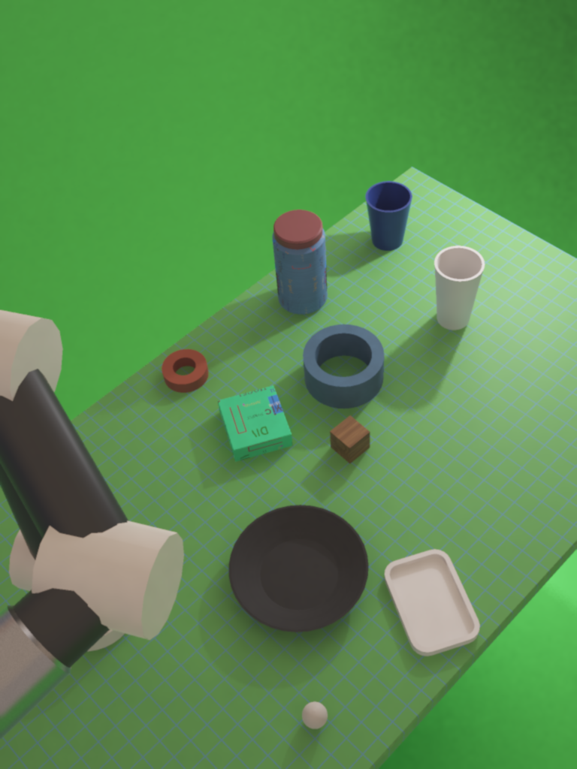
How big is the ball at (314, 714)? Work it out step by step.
Actual size ≈ 2.6 cm
Edge pixels: (314, 702), (314, 728)
Size in pixels = 728 − 702 = 26 px
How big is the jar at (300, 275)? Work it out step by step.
Actual size ≈ 15.3 cm
Edge pixels: (297, 209), (302, 314)
Size in pixels = √((302 − 297)² + (314 − 209)²) = 105 px
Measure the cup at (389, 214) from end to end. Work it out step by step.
Actual size ≈ 10.3 cm
Edge pixels: (389, 181), (389, 250)
Size in pixels = 250 − 181 = 69 px
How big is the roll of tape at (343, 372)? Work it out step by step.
Actual size ≈ 11.7 cm
Edge pixels: (343, 324), (343, 408)
Size in pixels = 408 − 324 = 84 px
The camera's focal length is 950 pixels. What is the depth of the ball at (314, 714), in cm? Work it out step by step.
Distance = focal length × actual size ÷ size in pixels = 950 × 2.6 ÷ 26 = 95.0 cm
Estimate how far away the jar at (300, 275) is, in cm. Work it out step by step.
Distance = focal length × actual size ÷ size in pixels = 950 × 15.3 ÷ 105 = 138.4 cm
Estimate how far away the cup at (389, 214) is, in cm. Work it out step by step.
Distance = focal length × actual size ÷ size in pixels = 950 × 10.3 ÷ 69 = 141.8 cm
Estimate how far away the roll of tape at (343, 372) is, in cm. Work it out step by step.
Distance = focal length × actual size ÷ size in pixels = 950 × 11.7 ÷ 84 = 132.3 cm
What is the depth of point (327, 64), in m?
2.871
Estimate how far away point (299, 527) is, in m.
1.151
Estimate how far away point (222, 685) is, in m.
1.047
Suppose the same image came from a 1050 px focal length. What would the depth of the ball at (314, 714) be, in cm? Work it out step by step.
Distance = focal length × actual size ÷ size in pixels = 1050 × 2.6 ÷ 26 = 105.0 cm
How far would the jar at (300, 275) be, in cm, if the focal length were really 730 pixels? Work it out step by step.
Distance = focal length × actual size ÷ size in pixels = 730 × 15.3 ÷ 105 = 106.4 cm
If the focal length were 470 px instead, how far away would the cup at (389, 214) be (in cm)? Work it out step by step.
Distance = focal length × actual size ÷ size in pixels = 470 × 10.3 ÷ 69 = 70.2 cm
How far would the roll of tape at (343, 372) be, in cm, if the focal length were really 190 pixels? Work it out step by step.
Distance = focal length × actual size ÷ size in pixels = 190 × 11.7 ÷ 84 = 26.5 cm
